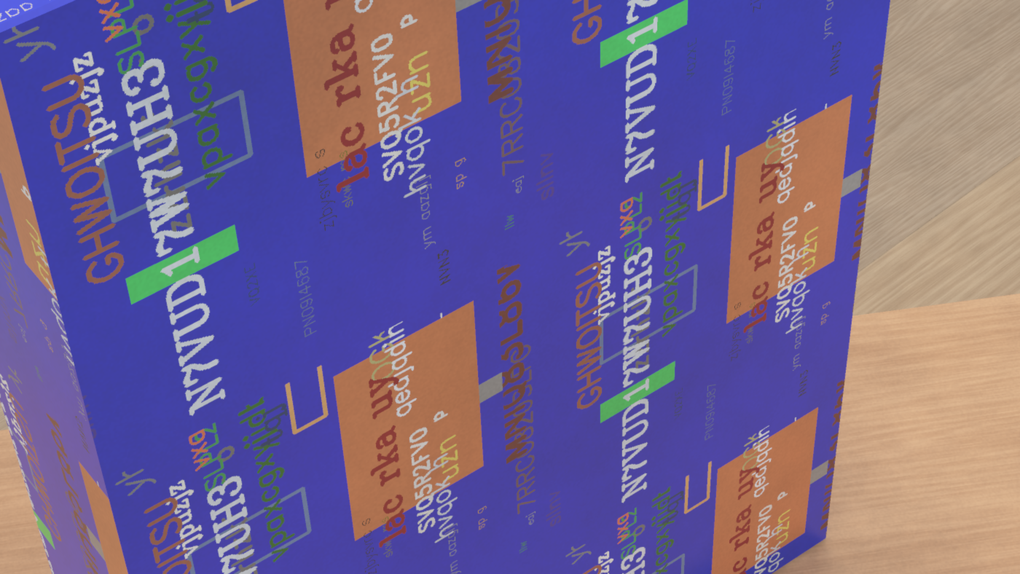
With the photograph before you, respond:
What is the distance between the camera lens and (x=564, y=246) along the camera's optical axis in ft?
1.38

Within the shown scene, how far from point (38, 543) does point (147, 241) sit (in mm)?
251

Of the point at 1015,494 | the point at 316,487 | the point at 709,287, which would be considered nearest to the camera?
the point at 316,487

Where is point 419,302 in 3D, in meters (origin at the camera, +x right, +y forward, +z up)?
(-0.017, 0.403, -0.003)

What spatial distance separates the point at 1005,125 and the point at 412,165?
1888mm

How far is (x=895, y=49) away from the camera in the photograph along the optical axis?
7.482 feet

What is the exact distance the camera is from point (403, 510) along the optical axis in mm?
440

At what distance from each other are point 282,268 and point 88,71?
6.5 centimetres

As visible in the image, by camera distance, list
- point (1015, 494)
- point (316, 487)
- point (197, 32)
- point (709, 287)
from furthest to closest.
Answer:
1. point (1015, 494)
2. point (709, 287)
3. point (316, 487)
4. point (197, 32)

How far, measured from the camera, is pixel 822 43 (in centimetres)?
43.6

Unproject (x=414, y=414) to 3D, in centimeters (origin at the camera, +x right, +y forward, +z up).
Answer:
(-1.9, 42.3, -2.5)

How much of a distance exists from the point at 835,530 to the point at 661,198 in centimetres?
17.3

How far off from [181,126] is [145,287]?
0.03 metres

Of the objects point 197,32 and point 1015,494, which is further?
point 1015,494

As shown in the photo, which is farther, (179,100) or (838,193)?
(838,193)

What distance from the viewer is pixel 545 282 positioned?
0.42 meters

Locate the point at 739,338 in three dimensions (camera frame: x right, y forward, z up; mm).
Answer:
(53, 483, -12)

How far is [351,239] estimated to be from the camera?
381 millimetres

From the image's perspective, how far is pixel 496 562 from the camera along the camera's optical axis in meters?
0.47

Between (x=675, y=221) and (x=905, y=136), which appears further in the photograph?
(x=905, y=136)

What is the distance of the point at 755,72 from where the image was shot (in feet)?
1.40

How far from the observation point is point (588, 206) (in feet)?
1.37
